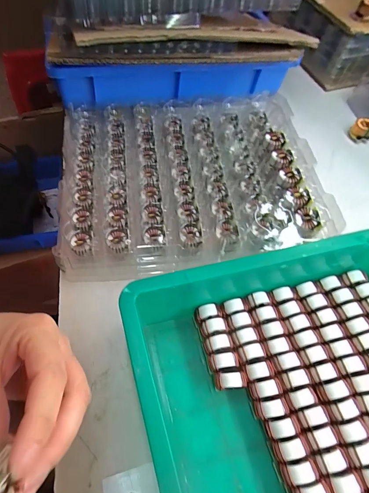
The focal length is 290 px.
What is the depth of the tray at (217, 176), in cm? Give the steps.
Endpoints: (54, 248), (344, 224)
True size ≈ 36.2 cm
Size in pixels = √((344 - 54)² + (248 - 224)²) = 291 px
Depth = focal length × true size / size in pixels = 290 × 36.2 / 291 = 36.1 cm
